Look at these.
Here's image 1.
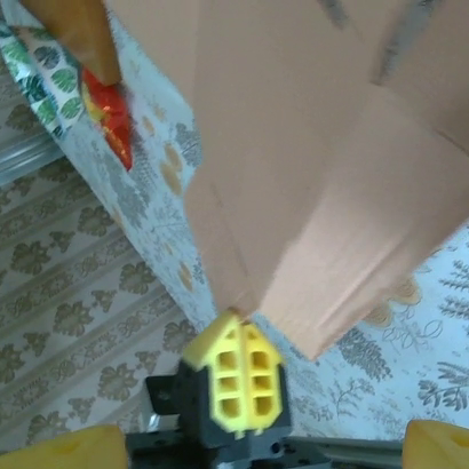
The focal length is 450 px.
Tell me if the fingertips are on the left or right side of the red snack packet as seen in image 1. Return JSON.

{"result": "right"}

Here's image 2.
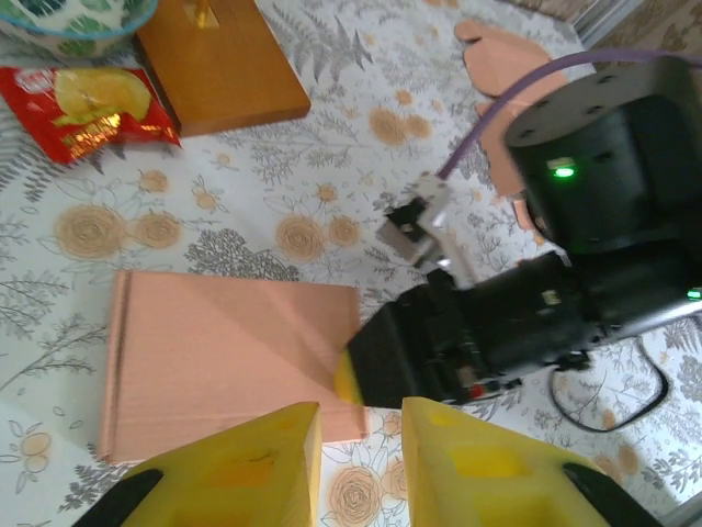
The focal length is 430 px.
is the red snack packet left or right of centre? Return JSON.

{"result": "left"}

